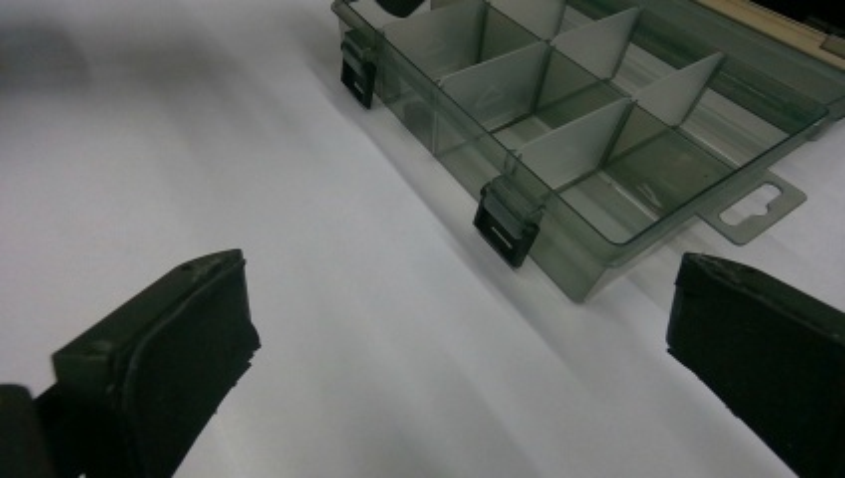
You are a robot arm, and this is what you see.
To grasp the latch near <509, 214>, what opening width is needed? Somewhere near 25 mm.
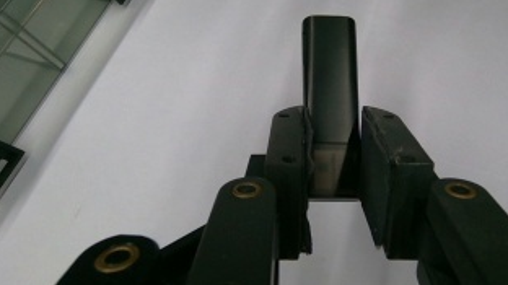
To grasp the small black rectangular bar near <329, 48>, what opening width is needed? Somewhere near 14 mm.
